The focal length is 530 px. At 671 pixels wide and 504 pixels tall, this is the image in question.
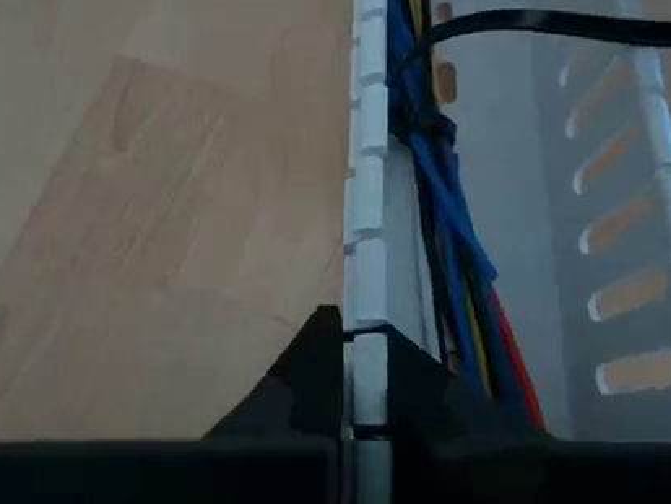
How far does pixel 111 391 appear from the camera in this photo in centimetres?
11.7

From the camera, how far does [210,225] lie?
0.128m

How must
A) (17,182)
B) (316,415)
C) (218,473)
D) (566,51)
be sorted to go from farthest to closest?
(566,51), (17,182), (316,415), (218,473)

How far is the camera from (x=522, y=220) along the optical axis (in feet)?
0.532

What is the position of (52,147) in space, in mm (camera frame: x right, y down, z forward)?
(-75, -28, 132)

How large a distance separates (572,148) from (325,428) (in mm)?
137

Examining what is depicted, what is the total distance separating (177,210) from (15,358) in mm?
51

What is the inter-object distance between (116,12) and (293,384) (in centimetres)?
12.7

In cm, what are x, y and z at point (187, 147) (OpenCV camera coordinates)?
(-3.8, -2.7, 13.3)

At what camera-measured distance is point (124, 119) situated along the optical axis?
135mm

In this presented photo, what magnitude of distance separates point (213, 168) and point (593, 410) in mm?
115

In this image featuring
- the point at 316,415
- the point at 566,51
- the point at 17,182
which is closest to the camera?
the point at 316,415

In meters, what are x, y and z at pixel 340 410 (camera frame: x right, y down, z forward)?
(0.000, 0.020, 0.066)

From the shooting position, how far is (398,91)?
0.155 meters

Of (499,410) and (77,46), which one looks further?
(77,46)

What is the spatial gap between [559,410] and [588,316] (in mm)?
27

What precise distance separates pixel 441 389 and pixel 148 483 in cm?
4.6

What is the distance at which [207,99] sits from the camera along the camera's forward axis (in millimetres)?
137

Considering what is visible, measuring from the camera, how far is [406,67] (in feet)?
0.515

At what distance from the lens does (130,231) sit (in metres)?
0.128

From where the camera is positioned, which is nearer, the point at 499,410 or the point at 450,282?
the point at 499,410

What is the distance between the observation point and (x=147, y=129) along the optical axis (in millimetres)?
134

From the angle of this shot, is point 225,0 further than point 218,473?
Yes
